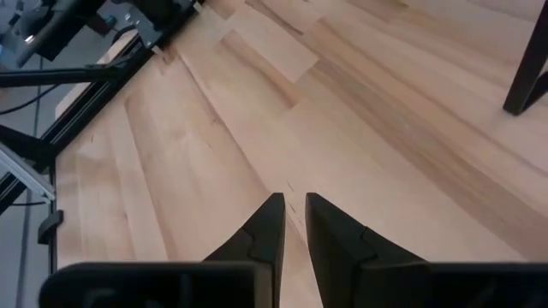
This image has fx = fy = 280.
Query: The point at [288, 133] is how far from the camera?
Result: Around 0.296 m.
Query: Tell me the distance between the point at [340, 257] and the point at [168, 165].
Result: Around 0.341 m, point to point.
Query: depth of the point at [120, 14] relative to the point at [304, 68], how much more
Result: It's 0.362 m farther away.
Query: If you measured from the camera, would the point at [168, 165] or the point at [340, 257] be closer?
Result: Pretty sure it's the point at [340, 257].
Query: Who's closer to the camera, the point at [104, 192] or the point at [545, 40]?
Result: The point at [545, 40] sits closer.
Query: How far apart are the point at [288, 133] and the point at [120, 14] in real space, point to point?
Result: Close to 0.643 m.
